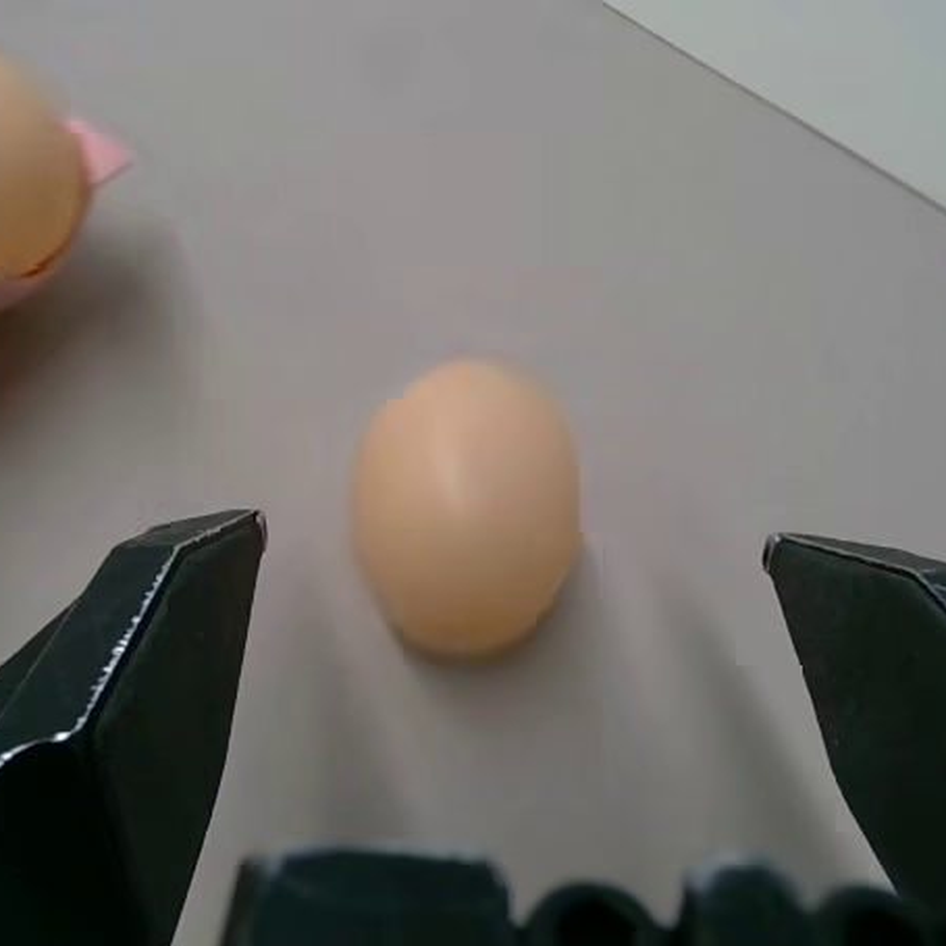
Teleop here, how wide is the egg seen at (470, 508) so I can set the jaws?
Probably around 0.039 metres.
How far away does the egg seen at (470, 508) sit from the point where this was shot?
Looks like 0.126 metres.
